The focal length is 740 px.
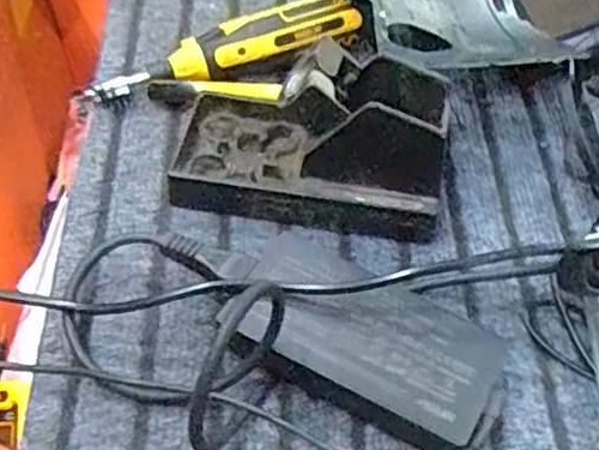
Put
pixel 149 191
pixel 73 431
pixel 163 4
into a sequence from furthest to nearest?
pixel 163 4, pixel 149 191, pixel 73 431

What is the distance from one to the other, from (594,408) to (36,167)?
0.53 metres

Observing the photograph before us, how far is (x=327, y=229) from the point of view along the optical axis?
452 mm

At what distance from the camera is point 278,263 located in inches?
15.75

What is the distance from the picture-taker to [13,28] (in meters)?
0.64

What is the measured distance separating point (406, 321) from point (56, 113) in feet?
1.59

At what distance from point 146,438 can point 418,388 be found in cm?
13.5

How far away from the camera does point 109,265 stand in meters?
0.43

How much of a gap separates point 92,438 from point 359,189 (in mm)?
199

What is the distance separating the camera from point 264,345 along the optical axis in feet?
1.18

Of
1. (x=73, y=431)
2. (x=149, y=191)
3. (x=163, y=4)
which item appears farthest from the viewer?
(x=163, y=4)

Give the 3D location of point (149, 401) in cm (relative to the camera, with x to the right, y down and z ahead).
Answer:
(-7.5, 8.9, 37.2)

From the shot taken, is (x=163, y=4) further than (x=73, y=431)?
Yes

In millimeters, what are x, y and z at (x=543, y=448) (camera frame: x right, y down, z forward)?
(124, 113, 354)

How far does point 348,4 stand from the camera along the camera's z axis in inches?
21.23

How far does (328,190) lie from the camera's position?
439mm

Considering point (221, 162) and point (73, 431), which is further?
point (221, 162)

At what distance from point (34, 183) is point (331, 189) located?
0.37 meters

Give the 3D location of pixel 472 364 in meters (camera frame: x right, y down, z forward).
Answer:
(0.087, 0.070, 0.359)

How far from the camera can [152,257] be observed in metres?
0.43

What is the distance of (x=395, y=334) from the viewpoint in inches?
14.64

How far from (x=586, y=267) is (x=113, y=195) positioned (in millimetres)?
282
